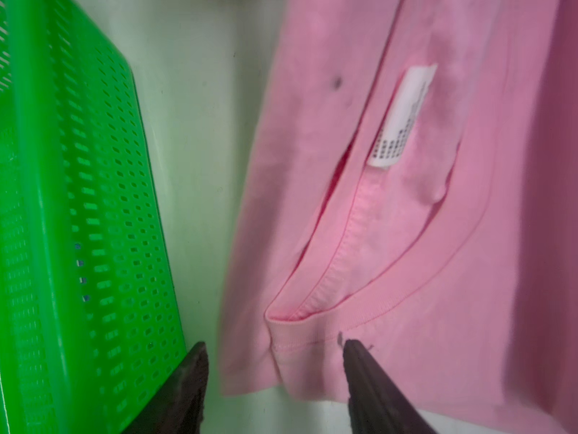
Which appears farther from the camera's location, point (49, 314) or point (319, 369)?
point (319, 369)

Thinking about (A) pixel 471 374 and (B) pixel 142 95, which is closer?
(A) pixel 471 374

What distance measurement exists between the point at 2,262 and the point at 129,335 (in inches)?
8.57

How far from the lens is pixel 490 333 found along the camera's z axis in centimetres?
11.6

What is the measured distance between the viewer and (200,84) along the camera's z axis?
0.580 ft

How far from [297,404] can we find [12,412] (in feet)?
0.848

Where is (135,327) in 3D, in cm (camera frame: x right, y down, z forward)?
(-8.0, 5.4, 12.4)

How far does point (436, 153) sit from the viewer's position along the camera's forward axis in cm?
11.5

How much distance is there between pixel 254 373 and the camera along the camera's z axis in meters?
0.162

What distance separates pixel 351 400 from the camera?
0.086 metres

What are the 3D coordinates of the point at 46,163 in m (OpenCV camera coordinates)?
(-0.093, -0.019, 0.089)

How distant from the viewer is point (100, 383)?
3.61 inches

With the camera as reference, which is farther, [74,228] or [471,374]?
[471,374]

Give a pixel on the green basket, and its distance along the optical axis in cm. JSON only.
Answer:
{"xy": [33, 188], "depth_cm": 8.3}

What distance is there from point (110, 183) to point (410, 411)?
6.19 inches

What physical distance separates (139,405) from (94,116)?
13.9cm

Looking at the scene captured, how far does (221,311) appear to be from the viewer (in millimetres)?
170

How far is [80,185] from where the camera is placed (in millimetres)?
105
